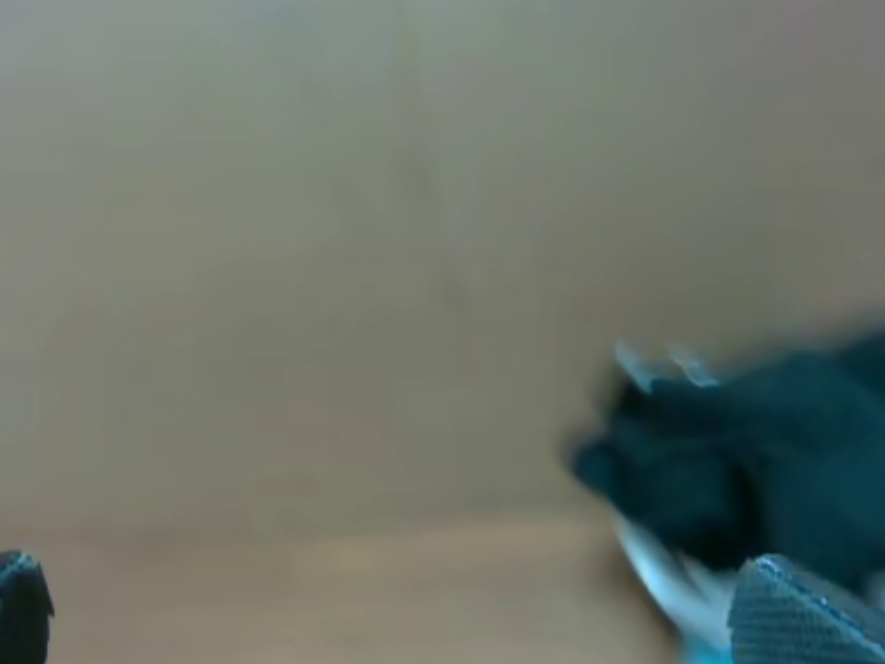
The black garment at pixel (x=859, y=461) lies ahead of the gripper tips, along the gripper axis, by 8.4 inches.
Compared with the jaws, the black garment is off to the right.
